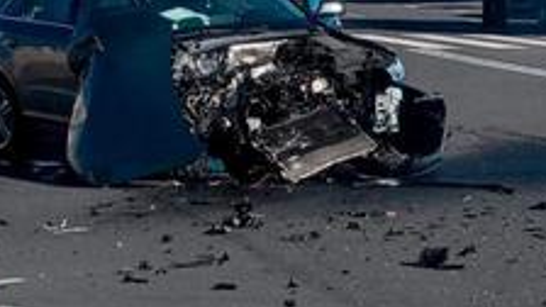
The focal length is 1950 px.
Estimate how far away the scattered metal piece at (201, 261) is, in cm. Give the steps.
Opposite edges: (172, 264), (230, 258)
True size ≈ 31.5 cm
Size in the image = √((230 - 172)² + (264 - 258)²) = 58 px
Depth = focal length × true size / size in the image = 1950 × 31.5 / 58 = 1059.1 cm
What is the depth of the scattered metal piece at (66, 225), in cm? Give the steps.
Opposite edges: (43, 225), (89, 225)
True size ≈ 28.4 cm
Size in the image = 89 - 43 = 46 px
Depth = focal length × true size / size in the image = 1950 × 28.4 / 46 = 1203.9 cm
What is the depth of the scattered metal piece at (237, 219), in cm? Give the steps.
Opposite edges: (207, 228), (262, 218)
True size ≈ 33.9 cm
Size in the image = √((262 - 207)² + (228 - 218)²) = 56 px
Depth = focal length × true size / size in the image = 1950 × 33.9 / 56 = 1180.4 cm
